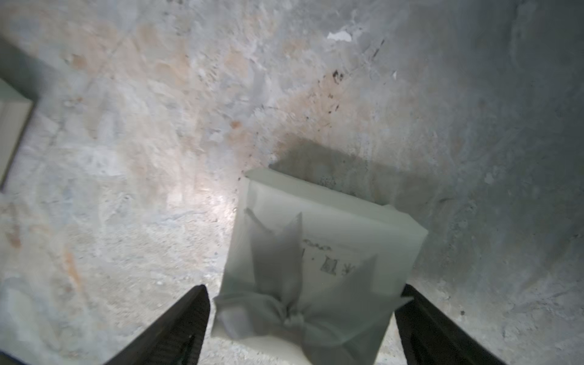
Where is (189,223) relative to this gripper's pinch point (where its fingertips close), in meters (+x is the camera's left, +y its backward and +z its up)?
(0.066, -0.029, 0.026)

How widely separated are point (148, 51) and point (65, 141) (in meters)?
0.07

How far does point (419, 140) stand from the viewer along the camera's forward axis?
10.5 centimetres

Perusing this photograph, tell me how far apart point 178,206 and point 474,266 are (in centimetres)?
17.3

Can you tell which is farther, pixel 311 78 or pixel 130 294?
pixel 130 294

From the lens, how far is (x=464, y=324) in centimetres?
12.1

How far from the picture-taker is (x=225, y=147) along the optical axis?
4.49 inches

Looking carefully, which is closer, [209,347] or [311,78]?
[311,78]

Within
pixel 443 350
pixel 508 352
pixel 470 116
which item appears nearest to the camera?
pixel 443 350

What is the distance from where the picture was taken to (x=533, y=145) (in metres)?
0.10

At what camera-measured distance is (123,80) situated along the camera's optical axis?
112 millimetres

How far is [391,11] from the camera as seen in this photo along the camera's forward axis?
9.6 centimetres

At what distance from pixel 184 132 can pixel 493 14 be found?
16.1 centimetres

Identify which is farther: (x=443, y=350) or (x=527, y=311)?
(x=527, y=311)

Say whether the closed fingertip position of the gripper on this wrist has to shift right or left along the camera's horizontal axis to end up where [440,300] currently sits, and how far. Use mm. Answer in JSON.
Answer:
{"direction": "right", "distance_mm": 83}

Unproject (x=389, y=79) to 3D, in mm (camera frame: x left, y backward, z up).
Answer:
(-46, -101, 47)

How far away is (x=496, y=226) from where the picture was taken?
110 millimetres

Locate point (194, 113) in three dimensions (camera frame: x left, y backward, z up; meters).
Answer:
(0.056, -0.112, 0.034)

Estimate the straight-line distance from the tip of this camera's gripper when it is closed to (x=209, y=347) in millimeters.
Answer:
92

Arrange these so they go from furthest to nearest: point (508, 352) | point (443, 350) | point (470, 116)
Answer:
point (508, 352) > point (470, 116) > point (443, 350)

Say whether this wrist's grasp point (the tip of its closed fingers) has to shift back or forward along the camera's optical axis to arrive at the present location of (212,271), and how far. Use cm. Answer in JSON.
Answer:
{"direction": "forward", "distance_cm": 3.3}

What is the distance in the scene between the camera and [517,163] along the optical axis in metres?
0.10

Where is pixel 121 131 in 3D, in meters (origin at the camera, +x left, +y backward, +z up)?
(0.101, -0.117, 0.026)

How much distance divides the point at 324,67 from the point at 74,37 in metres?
0.14

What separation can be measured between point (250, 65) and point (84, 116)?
0.10 meters

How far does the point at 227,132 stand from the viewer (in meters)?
0.11

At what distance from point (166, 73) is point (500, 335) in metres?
0.24
